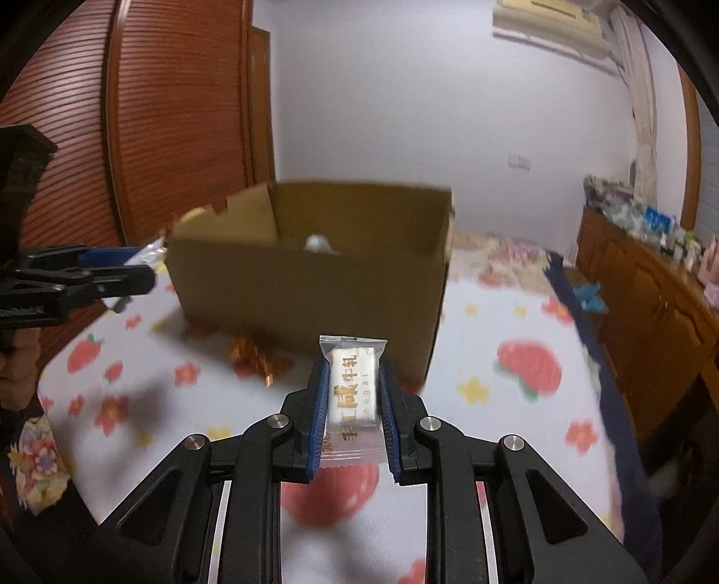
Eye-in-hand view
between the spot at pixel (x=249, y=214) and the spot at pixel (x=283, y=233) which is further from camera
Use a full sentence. Of the spot at pixel (x=249, y=214) and the spot at pixel (x=283, y=233), the one farther from the camera is the spot at pixel (x=283, y=233).
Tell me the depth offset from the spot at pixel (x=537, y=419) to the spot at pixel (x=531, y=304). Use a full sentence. The extra depth of the spot at pixel (x=531, y=304) over the spot at pixel (x=537, y=419) is 0.136 metres.
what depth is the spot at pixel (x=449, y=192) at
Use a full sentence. The range from the camera to the spot at pixel (x=449, y=192) is 0.339 metres.
